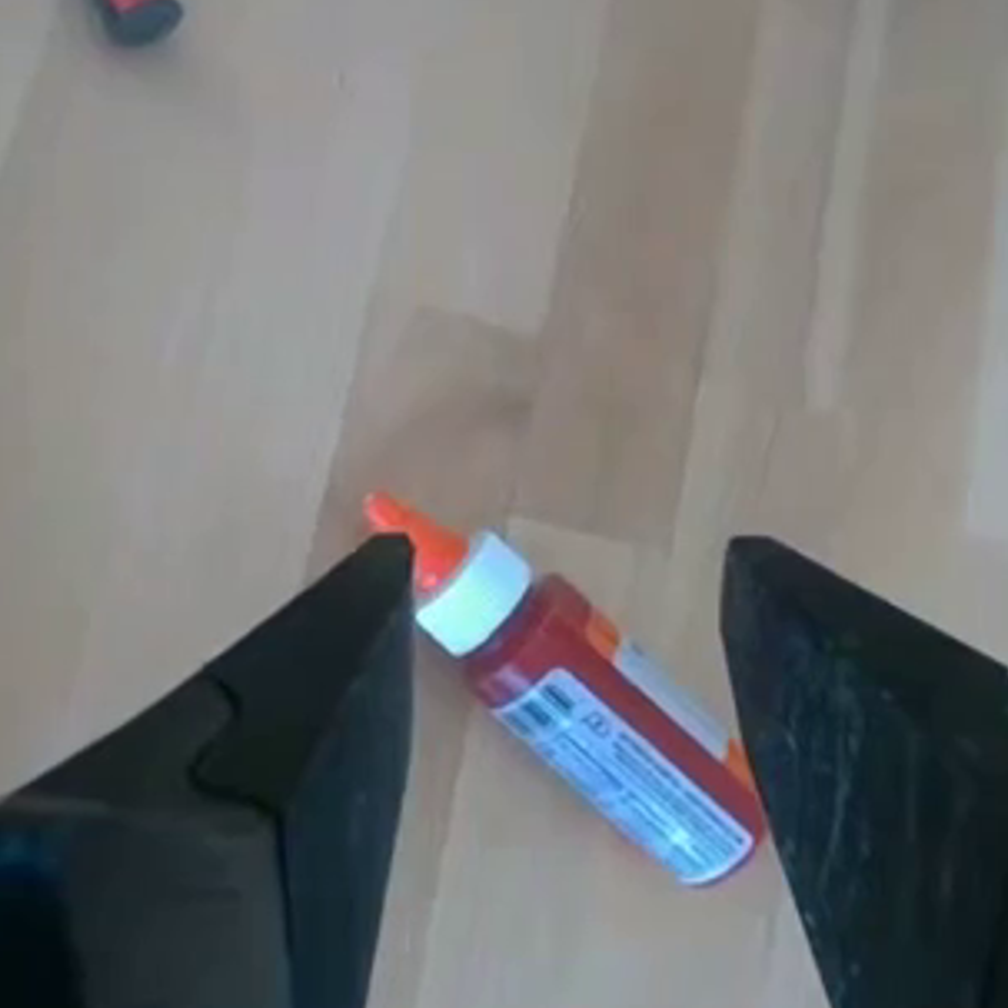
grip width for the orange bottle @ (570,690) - 3 cm.
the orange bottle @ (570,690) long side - 12 cm.
